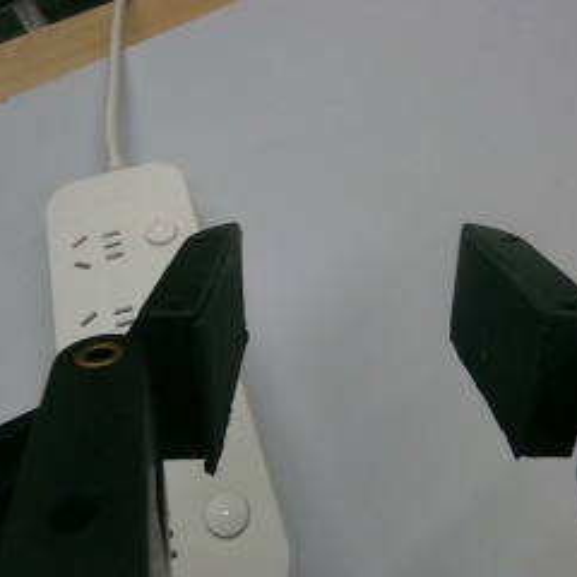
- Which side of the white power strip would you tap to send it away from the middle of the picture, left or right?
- right
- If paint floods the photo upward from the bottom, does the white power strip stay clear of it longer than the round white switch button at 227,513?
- yes
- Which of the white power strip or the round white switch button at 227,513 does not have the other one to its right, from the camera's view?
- the round white switch button
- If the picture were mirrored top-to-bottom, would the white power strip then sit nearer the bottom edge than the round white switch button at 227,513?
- yes
